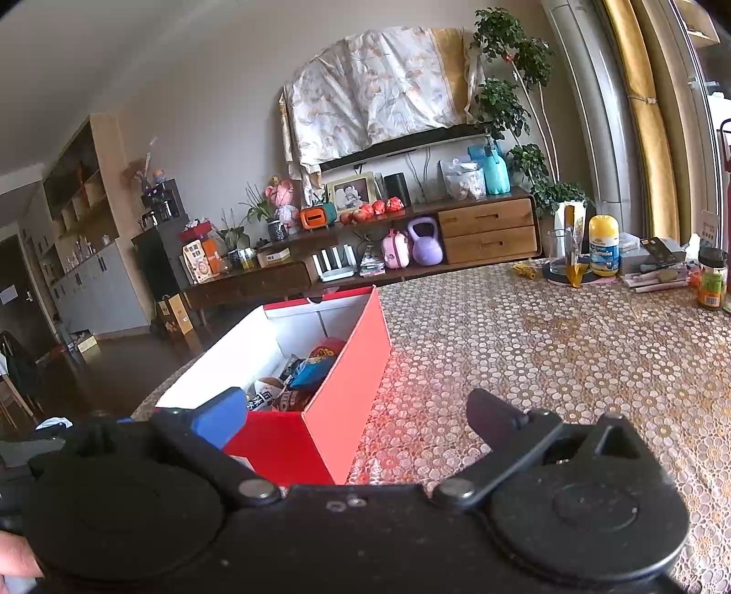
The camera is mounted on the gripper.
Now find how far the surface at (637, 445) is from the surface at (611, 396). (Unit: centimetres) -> 30.9 cm.
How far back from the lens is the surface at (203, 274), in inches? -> 93.4 in.
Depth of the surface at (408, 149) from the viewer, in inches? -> 69.9 in.
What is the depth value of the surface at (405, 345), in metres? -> 0.528 m.
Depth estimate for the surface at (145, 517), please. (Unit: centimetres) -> 4.2 cm.
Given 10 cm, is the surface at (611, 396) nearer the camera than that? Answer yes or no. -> No.
